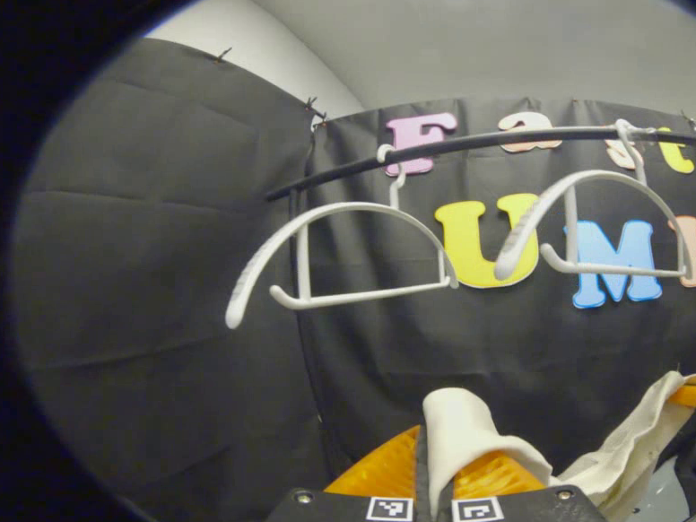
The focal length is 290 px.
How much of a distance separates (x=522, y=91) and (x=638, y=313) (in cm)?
236.0

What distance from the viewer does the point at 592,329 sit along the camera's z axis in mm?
602

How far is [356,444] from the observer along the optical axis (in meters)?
0.91

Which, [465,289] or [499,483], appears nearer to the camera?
[499,483]

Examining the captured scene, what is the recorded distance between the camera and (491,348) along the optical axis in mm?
738

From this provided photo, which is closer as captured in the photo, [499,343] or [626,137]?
[626,137]

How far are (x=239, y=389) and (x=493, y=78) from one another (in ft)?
9.39

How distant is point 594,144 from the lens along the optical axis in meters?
0.67

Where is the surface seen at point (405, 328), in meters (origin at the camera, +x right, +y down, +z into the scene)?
(0.176, 0.242, 0.864)

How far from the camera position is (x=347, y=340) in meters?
0.94

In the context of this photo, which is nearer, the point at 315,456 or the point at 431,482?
the point at 431,482

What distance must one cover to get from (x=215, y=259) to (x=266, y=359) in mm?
371

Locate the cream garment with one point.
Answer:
[622, 458]

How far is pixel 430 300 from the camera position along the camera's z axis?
844 mm

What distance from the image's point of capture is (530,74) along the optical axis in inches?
60.55

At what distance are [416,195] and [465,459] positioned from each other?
37.07 inches

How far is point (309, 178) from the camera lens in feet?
1.27

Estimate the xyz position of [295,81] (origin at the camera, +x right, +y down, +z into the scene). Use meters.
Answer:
(-0.511, -1.479, 1.716)
